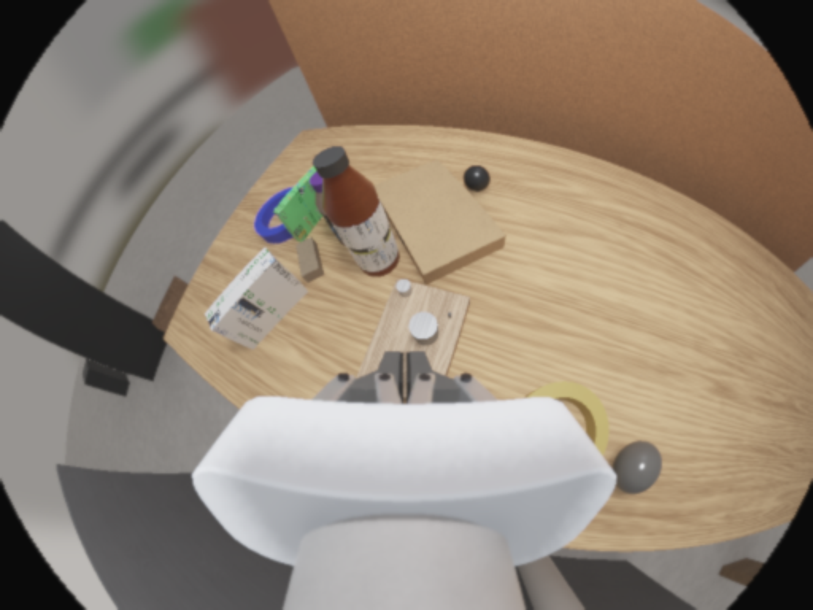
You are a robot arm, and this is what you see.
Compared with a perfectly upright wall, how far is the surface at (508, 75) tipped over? 0 degrees
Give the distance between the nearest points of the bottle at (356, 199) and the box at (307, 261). 5.0 cm
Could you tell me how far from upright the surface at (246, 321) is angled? 0 degrees
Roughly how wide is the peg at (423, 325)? 2.6 cm
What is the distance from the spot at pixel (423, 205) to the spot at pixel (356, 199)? 13.5 cm
